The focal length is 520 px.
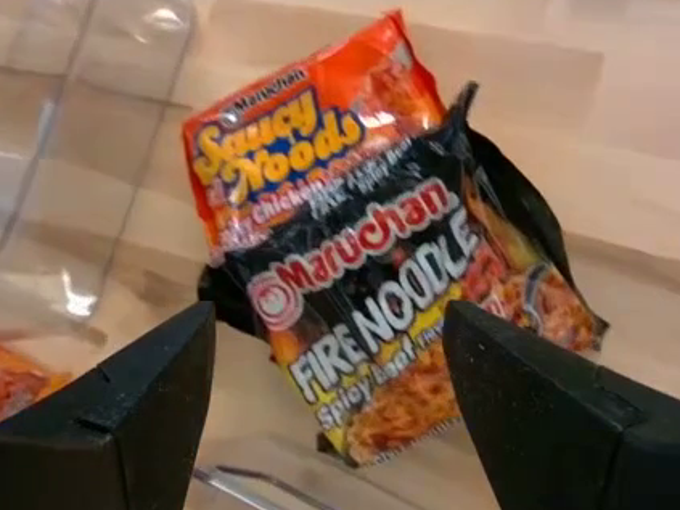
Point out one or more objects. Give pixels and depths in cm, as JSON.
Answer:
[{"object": "red packet", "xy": [296, 131], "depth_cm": 24.9}, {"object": "black Fire Noodle packet", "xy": [426, 308], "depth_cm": 20.4}]

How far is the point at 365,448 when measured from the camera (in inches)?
8.60

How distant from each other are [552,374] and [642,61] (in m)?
0.228

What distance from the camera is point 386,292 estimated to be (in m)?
0.205

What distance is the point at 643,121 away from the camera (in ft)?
0.799

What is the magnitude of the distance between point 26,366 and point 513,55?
0.318m

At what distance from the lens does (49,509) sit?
0.045m

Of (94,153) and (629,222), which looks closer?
(629,222)

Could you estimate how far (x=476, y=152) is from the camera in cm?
19.6

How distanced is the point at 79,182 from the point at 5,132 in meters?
0.082

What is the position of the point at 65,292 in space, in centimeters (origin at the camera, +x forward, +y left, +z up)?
(30.8, 16.8, -2.3)

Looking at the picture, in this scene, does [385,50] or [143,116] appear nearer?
[385,50]

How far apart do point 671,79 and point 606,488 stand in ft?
0.778

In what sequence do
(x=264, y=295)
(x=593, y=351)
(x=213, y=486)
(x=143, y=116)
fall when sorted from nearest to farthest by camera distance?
(x=264, y=295) → (x=593, y=351) → (x=213, y=486) → (x=143, y=116)

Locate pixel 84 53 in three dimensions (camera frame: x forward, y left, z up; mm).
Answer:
(337, 173, 136)

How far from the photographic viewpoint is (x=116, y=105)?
322 millimetres

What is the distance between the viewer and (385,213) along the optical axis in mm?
203

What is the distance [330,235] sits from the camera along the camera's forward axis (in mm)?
206
